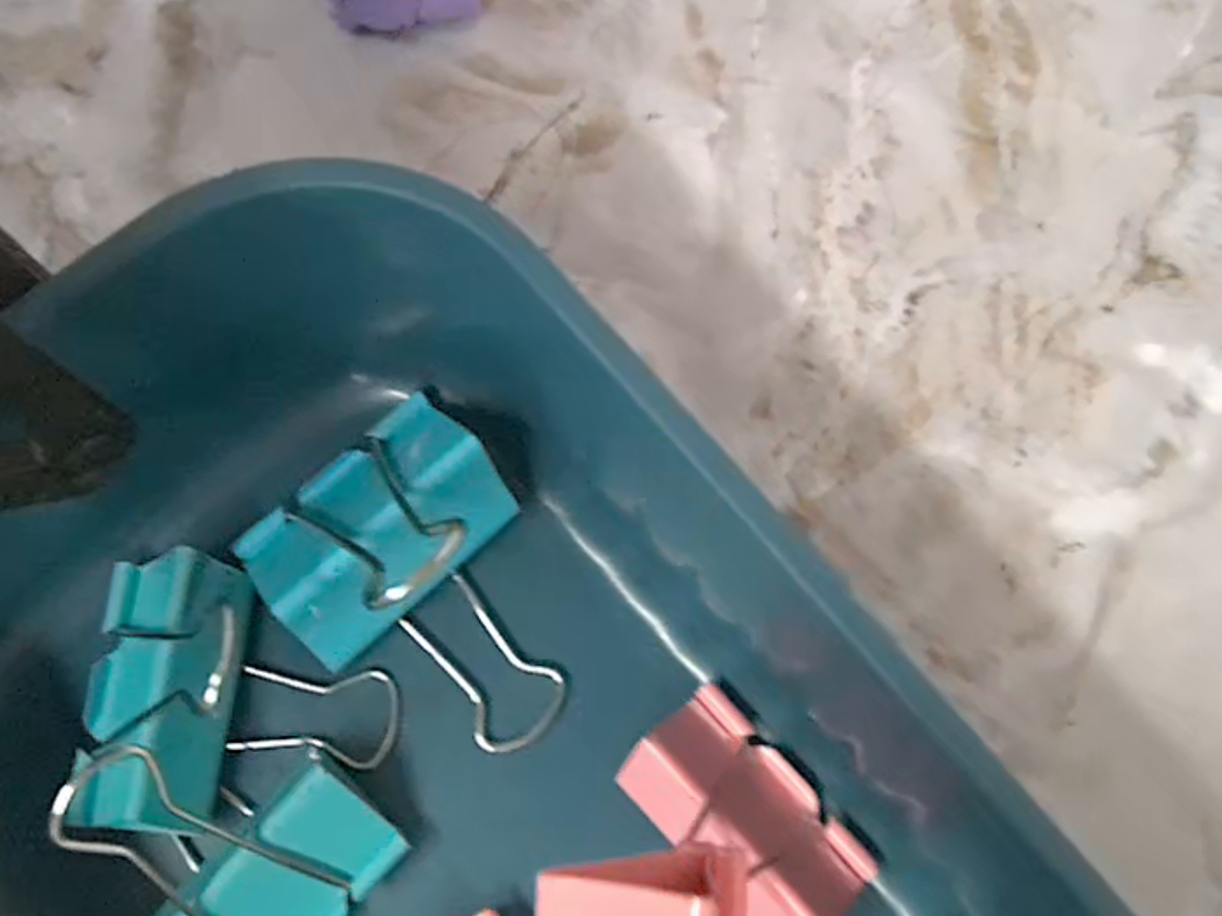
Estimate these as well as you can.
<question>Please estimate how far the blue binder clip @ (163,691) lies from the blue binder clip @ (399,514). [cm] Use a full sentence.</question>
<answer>The Euclidean distance from the blue binder clip @ (163,691) to the blue binder clip @ (399,514) measures 5.5 centimetres.</answer>
